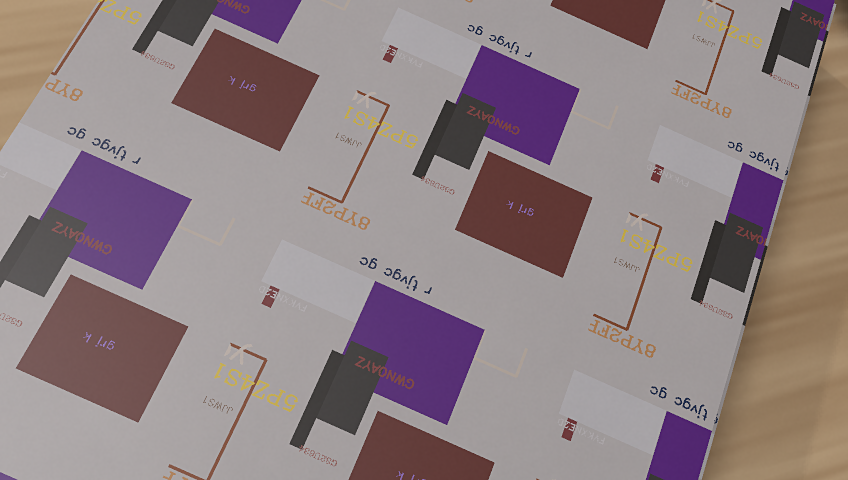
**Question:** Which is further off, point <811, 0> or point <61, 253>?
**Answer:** point <811, 0>

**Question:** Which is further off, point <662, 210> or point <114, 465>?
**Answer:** point <662, 210>

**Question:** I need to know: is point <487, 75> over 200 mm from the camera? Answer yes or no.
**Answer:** Yes

